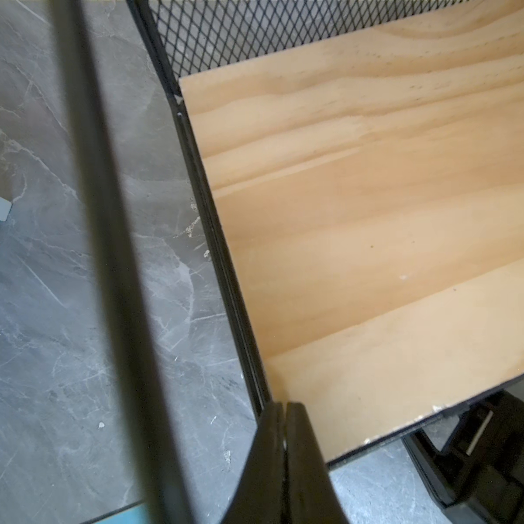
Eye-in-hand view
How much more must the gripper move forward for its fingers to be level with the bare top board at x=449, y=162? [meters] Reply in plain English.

The forward offset of the bare top board at x=449, y=162 from the gripper's fingertips along the gripper's axis is 0.076 meters.

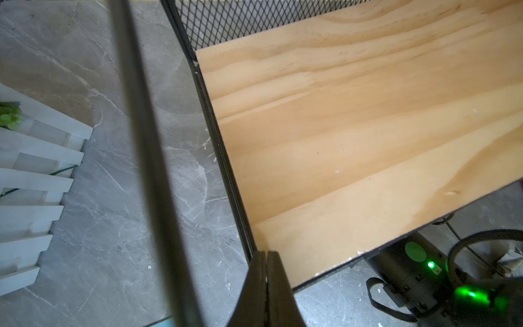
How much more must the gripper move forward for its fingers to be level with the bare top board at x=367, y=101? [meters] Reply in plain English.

The forward offset of the bare top board at x=367, y=101 from the gripper's fingertips along the gripper's axis is 0.077 meters.

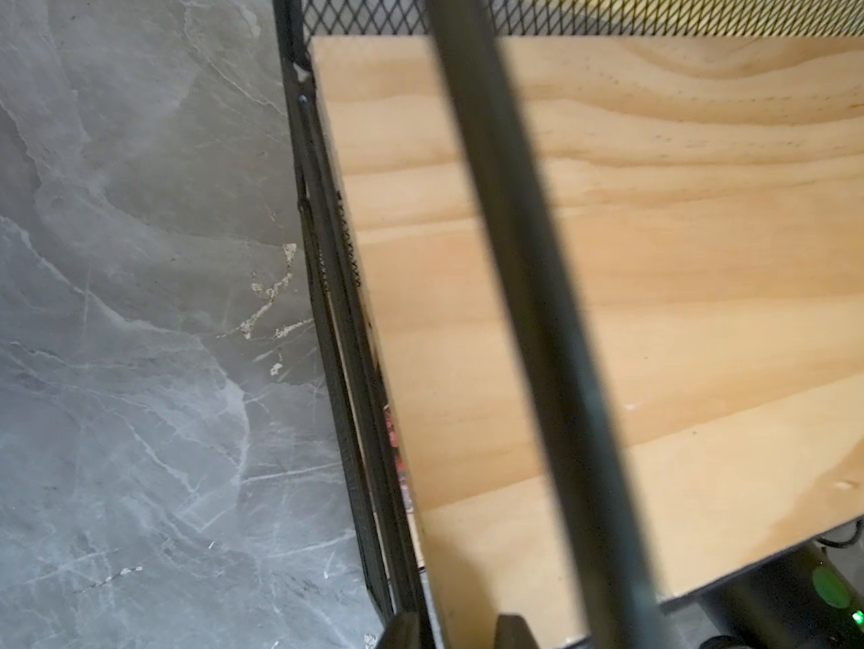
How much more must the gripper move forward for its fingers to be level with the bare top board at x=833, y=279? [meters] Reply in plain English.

The forward offset of the bare top board at x=833, y=279 from the gripper's fingertips along the gripper's axis is 0.076 meters.

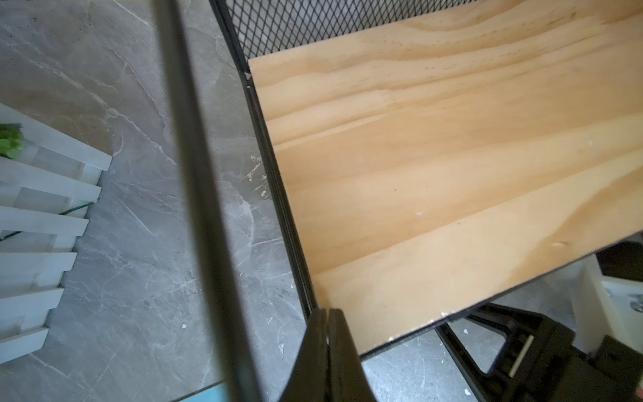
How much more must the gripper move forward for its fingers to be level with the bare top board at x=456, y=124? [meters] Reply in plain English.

The forward offset of the bare top board at x=456, y=124 from the gripper's fingertips along the gripper's axis is 0.076 meters.

